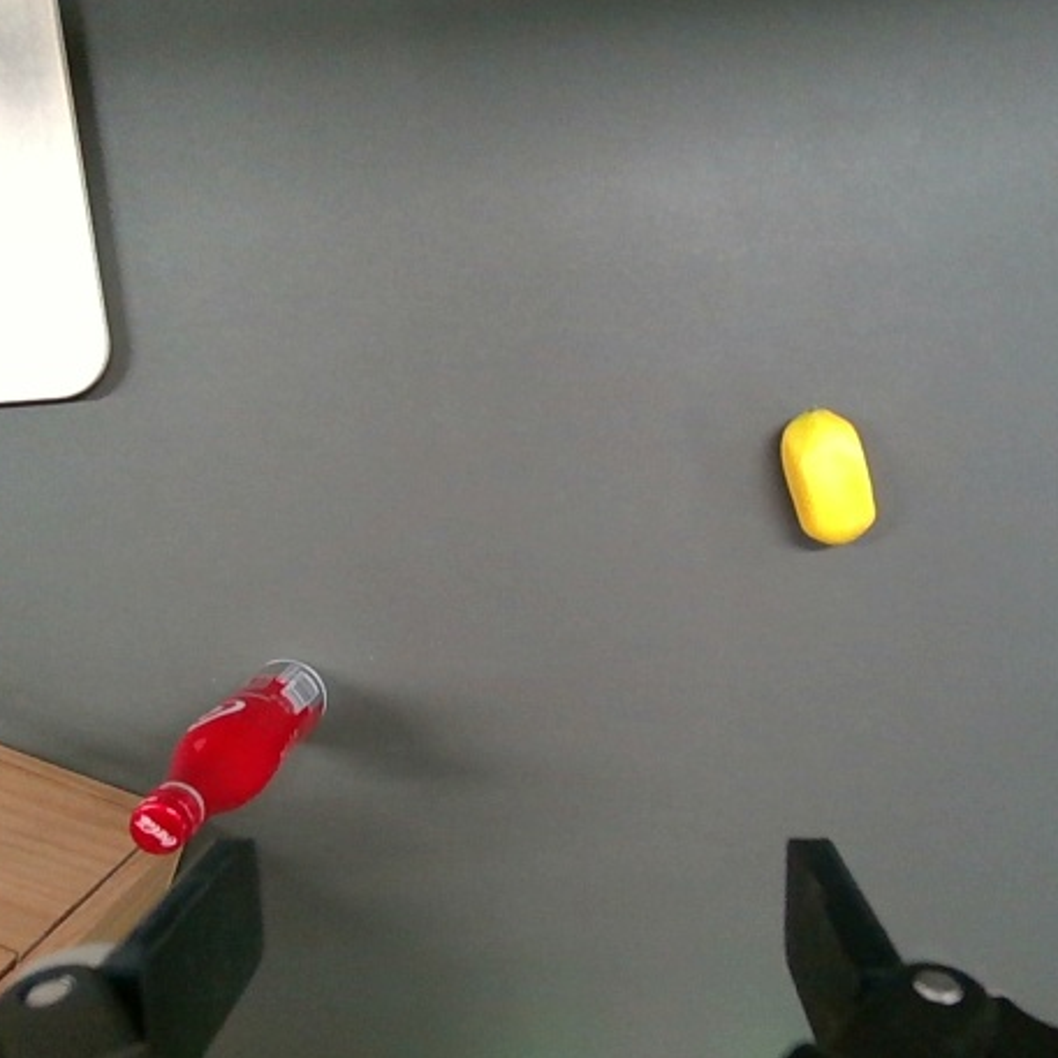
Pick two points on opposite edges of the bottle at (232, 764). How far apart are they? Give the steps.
Physical size ≈ 5.0 cm
Opposite edges: (193, 725), (259, 790)
Apparent size = √((259 − 193)² + (790 − 725)²) = 93 px
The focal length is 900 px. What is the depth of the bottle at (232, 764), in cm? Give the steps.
Distance = focal length × physical size ÷ apparent size = 900 × 5.0 ÷ 93 = 48.4 cm
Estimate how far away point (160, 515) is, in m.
0.57
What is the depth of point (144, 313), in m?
0.55
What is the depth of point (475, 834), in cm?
61.1
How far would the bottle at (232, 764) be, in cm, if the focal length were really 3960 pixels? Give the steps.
Distance = focal length × physical size ÷ apparent size = 3960 × 5.0 ÷ 93 = 212.9 cm
